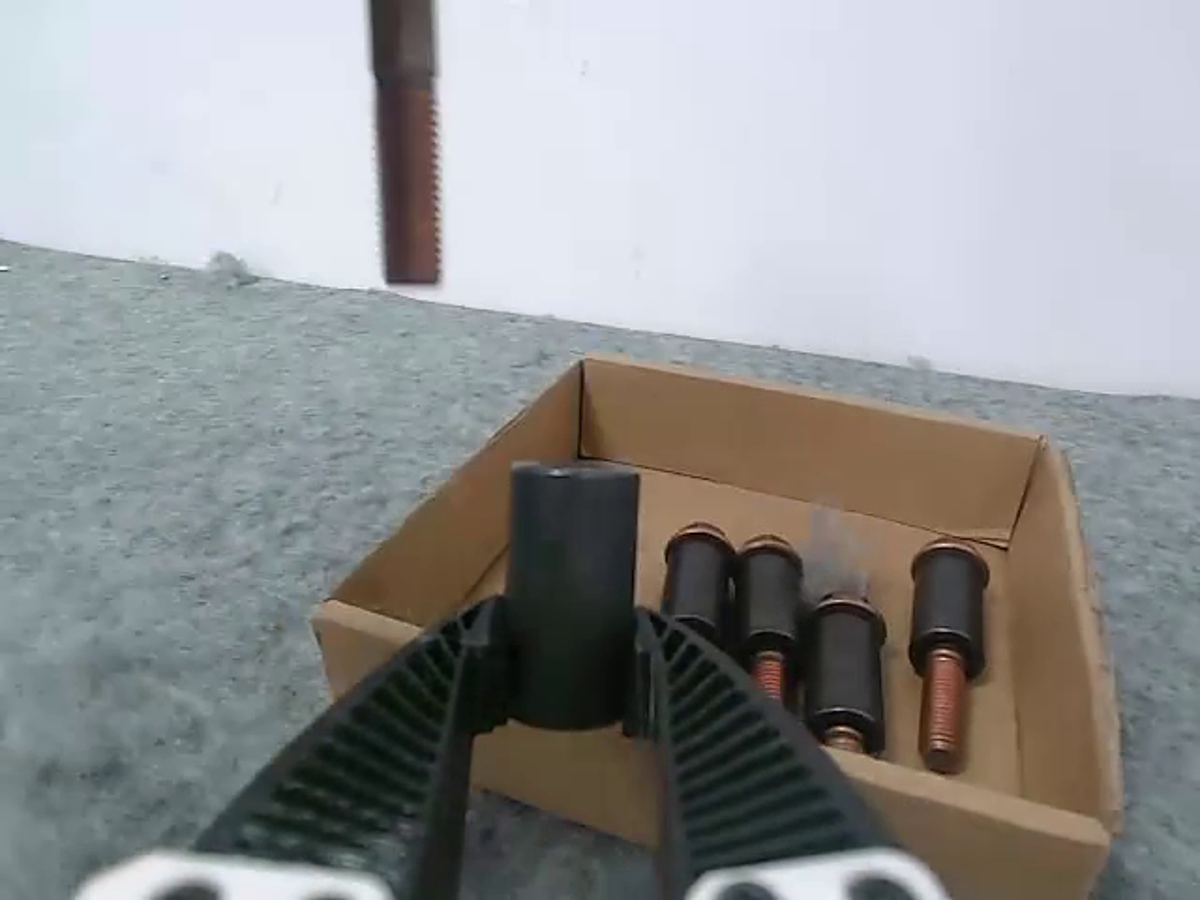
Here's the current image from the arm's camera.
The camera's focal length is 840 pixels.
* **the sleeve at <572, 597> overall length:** 3.7 cm
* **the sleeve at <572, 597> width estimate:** 1.8 cm
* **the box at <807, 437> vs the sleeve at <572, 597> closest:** the sleeve
